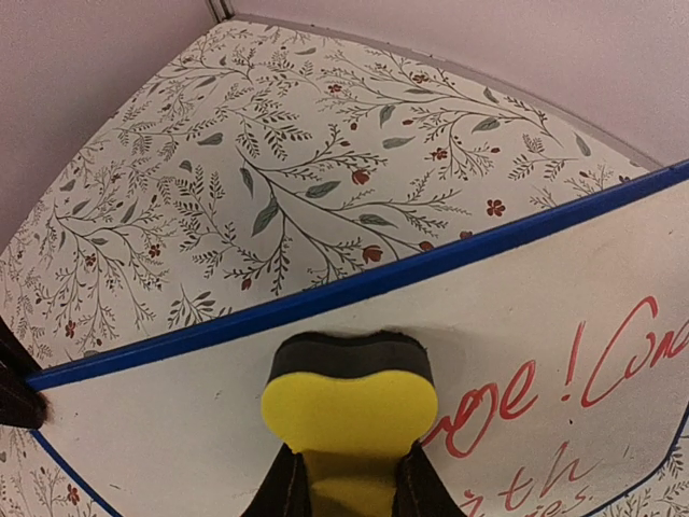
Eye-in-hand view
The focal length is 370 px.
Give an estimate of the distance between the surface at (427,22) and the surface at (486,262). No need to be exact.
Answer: 395 mm.
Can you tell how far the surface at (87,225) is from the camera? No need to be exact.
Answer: 344 mm.
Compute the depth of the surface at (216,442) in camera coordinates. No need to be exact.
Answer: 98 mm.
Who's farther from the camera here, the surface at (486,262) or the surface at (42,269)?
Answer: The surface at (42,269).
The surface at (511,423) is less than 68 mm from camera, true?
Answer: Nope.
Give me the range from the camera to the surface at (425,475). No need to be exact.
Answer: 72 mm.
